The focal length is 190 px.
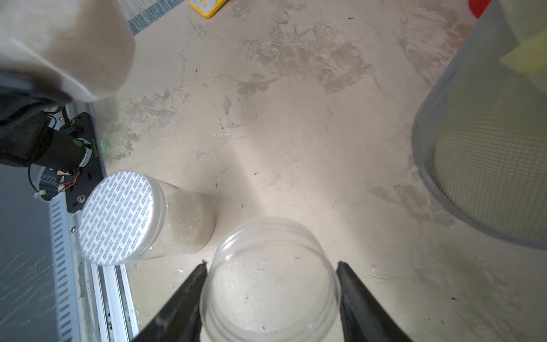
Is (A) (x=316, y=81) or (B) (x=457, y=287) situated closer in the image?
(B) (x=457, y=287)

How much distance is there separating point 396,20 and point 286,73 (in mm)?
197

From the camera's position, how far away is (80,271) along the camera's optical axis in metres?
0.312

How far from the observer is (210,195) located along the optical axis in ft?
0.987

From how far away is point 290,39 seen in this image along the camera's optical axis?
0.356 m

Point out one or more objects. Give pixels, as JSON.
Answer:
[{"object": "empty jar", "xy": [270, 295]}]

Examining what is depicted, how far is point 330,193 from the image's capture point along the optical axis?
0.262 meters

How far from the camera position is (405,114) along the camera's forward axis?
10.64 inches

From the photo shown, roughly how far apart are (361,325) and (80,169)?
0.490m

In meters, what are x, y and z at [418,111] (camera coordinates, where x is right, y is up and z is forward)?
(0.205, 0.074, 0.266)

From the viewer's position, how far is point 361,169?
26.2 cm

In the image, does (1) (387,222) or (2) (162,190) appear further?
(1) (387,222)

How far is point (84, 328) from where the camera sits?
28.4 cm

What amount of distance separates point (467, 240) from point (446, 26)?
29.6cm

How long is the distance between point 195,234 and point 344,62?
1.092 ft

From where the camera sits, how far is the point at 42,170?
0.344 meters

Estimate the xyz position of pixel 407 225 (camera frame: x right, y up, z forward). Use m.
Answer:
(0.166, -0.063, 0.232)

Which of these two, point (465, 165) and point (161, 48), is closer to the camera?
point (465, 165)
